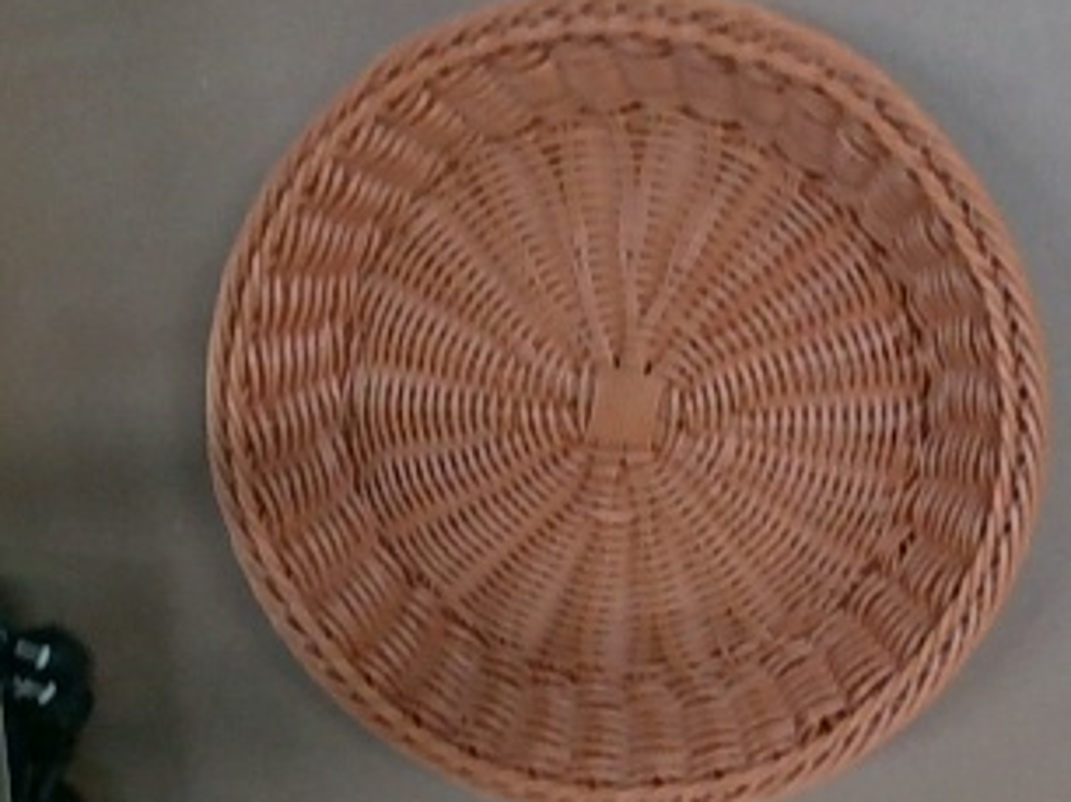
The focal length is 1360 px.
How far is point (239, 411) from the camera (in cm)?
47.7
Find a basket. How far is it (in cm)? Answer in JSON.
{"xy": [635, 376], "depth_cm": 49.9}
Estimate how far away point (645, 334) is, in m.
0.497
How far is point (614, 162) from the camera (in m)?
0.485
